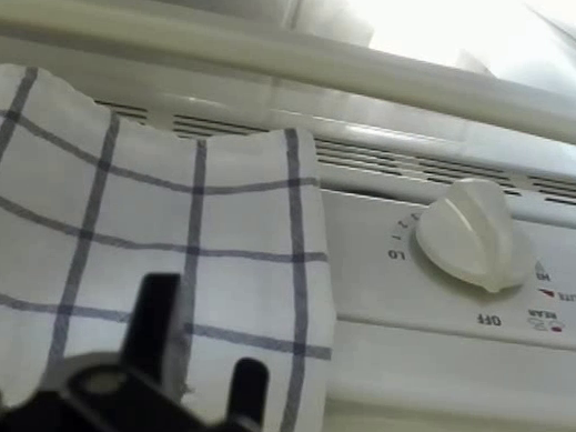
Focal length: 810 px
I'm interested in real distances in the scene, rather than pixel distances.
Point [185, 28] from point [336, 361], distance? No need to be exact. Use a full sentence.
A straight line from point [185, 28] to point [336, 361] would be 0.16 meters long.
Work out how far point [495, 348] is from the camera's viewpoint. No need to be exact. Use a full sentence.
The distance from the camera to point [495, 348] comes out to 0.31 meters.
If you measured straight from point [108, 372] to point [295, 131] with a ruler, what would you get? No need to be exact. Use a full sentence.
In the real scene, point [108, 372] and point [295, 131] are separated by 0.23 meters, point to point.
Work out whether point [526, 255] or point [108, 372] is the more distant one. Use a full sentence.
From the camera's viewpoint, the farther of point [526, 255] and point [108, 372] is point [526, 255].
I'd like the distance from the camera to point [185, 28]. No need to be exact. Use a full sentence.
The depth of point [185, 28] is 0.36 meters.
